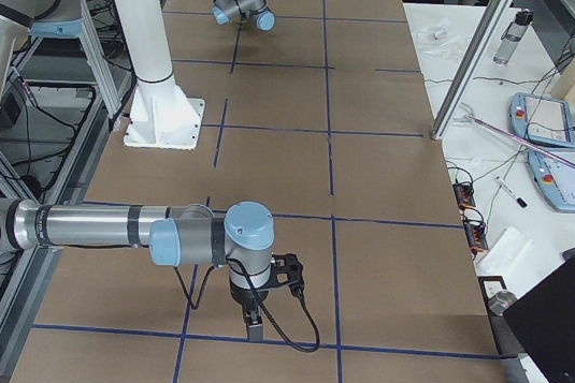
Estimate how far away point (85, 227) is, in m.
0.721
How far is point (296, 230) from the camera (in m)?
1.216
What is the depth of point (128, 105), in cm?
142.3
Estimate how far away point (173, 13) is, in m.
1.951
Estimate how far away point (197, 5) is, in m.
1.993
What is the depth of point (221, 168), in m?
1.358
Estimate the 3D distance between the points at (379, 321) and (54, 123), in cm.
238.9
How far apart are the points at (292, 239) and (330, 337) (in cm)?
31.0
